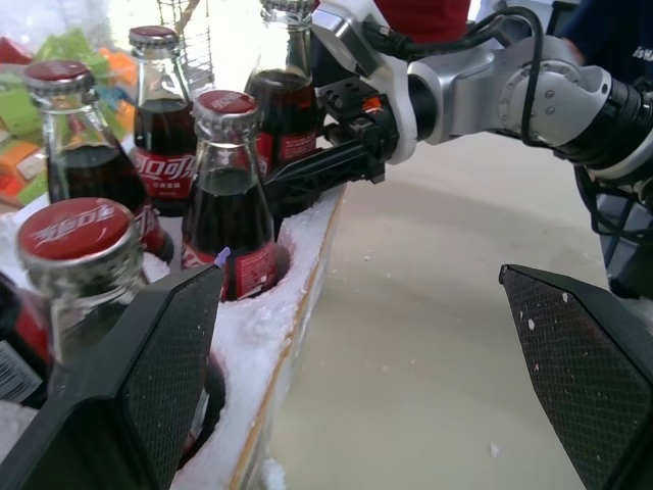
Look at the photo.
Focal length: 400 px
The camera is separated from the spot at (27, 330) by 16 cm.
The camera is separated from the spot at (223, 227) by 19 cm.
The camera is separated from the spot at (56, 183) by 19 cm.
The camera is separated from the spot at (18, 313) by 16 cm.
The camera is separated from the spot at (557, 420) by 8 cm.
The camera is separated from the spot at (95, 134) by 19 cm.
